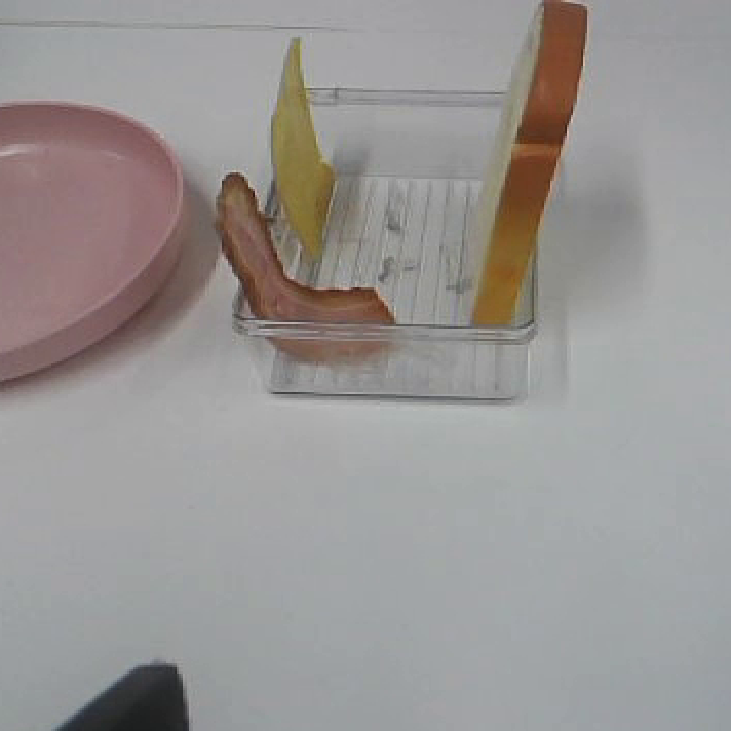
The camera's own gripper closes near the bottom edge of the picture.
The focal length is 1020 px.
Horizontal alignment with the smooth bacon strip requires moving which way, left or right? left
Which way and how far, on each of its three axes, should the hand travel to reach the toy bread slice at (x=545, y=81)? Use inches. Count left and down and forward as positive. [-1.3, -2.6, 13.1]
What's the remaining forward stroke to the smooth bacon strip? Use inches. 13.6
